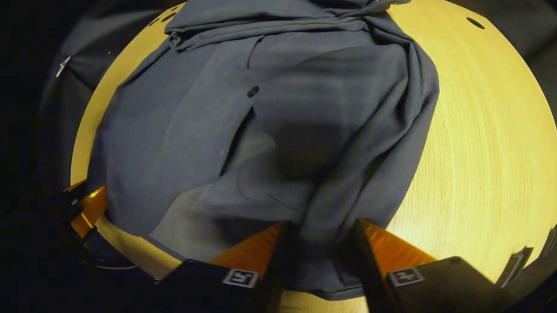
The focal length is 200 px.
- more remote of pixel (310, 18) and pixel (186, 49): pixel (186, 49)
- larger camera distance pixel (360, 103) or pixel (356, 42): pixel (356, 42)
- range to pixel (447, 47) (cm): 13
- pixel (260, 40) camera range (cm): 17
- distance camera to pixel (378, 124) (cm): 11
